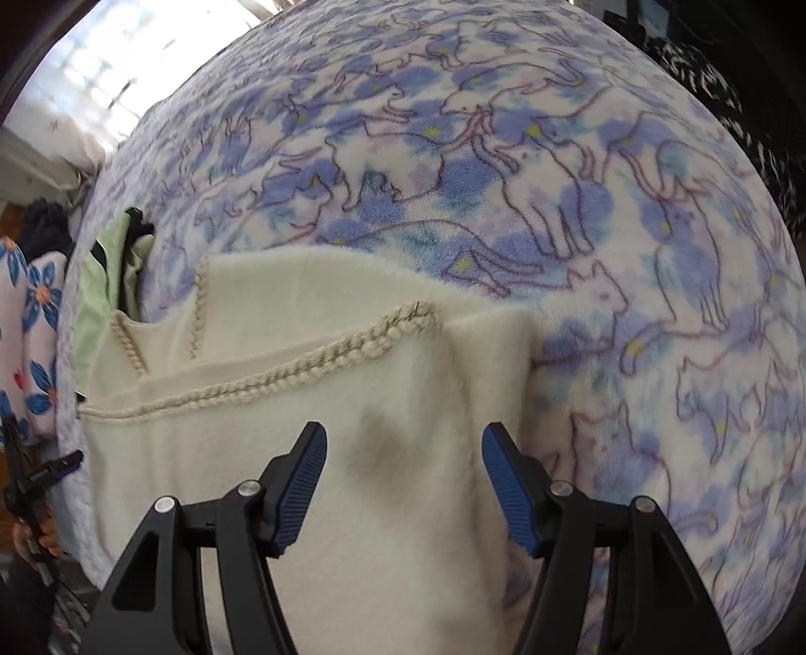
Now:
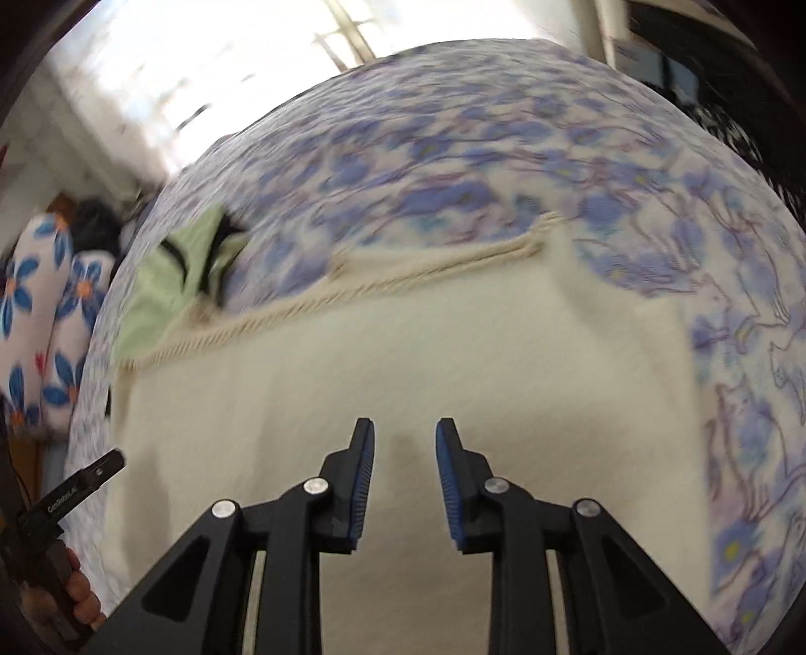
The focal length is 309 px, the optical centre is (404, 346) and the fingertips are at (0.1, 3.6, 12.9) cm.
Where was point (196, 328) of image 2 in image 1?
[120, 338]
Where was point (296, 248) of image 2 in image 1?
[183, 251]
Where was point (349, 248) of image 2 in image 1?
[211, 257]
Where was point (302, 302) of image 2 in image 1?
[178, 319]
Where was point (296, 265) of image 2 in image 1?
[183, 269]
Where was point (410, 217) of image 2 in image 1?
[265, 210]
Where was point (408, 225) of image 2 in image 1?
[262, 220]
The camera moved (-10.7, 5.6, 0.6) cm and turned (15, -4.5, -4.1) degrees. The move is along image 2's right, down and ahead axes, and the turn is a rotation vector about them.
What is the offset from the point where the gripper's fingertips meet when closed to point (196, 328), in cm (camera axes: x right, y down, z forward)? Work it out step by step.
Match in image 1: (120, 338)
Lens distortion: too large to triangulate
Depth ≈ 26.9 cm
Right of the camera ≈ -21.8 cm
Down from the camera ≈ -1.8 cm
Offset = (right, down, depth) - fingertips = (-21.8, -1.8, 26.9) - (0.1, 3.6, 12.9) = (-21.9, -5.4, 14.0) cm
Between the fingers? no
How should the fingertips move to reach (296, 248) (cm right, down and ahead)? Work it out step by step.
Match in image 1: (183, 251)
Lens distortion: too large to triangulate
Depth ≈ 30.8 cm
Right of the camera ≈ -11.7 cm
Down from the camera ≈ -10.6 cm
Offset = (right, down, depth) - fingertips = (-11.7, -10.6, 30.8) - (0.1, 3.6, 12.9) = (-11.8, -14.2, 17.9) cm
Between the fingers? no
